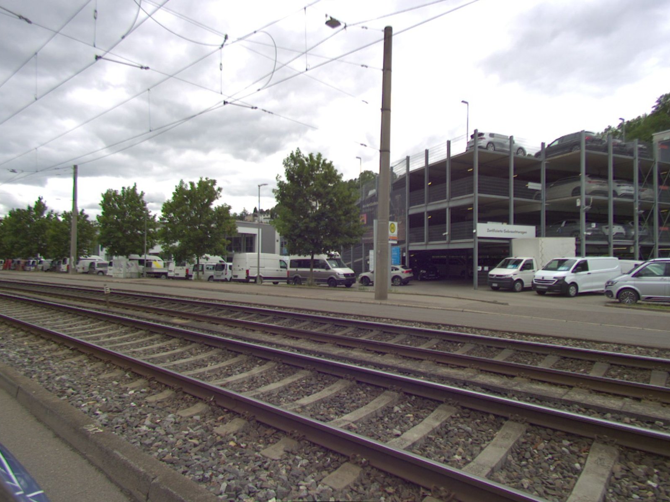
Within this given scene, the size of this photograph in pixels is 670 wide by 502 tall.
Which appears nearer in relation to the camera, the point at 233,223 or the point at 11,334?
the point at 11,334

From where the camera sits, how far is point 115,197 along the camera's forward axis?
128 ft

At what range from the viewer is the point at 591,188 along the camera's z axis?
87.1ft

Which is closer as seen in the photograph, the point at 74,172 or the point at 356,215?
the point at 356,215

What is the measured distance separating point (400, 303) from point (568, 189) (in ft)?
60.8

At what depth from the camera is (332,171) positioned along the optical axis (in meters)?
23.8

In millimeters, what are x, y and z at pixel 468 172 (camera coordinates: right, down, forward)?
(10110, -5805, 31743)

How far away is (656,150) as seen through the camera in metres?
32.1

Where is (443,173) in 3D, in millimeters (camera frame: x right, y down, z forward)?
(8411, -5821, 32424)

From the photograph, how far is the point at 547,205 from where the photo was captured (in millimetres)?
27766

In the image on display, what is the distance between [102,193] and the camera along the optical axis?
128ft

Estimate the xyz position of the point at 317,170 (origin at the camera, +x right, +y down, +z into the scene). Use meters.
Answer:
(-1.10, -4.85, 25.79)

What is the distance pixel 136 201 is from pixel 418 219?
86.7ft

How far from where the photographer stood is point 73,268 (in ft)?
140

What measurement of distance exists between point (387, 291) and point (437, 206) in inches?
538

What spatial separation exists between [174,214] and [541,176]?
1048 inches

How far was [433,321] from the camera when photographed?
10.2 metres

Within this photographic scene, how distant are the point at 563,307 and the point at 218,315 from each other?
13230 mm

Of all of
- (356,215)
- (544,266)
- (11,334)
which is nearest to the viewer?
(11,334)

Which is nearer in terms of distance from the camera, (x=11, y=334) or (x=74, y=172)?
(x=11, y=334)

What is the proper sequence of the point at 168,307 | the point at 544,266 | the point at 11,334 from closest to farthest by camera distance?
the point at 11,334, the point at 168,307, the point at 544,266

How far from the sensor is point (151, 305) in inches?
528

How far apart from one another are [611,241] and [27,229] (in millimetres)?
62182
